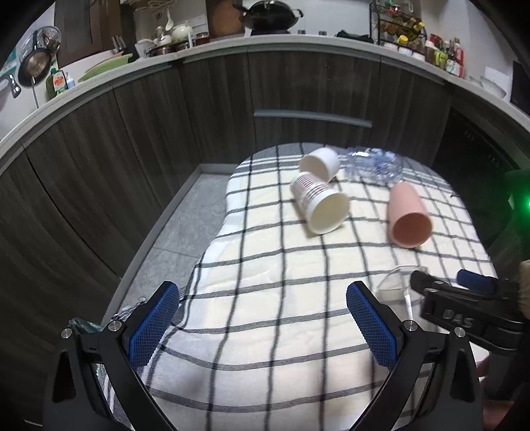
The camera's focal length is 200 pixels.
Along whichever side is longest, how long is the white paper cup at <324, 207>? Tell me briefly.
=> 10.0 cm.
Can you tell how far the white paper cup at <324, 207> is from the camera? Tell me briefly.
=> The white paper cup at <324, 207> sits about 27.3 cm away.
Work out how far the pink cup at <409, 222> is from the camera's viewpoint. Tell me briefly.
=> Roughly 26.2 cm.
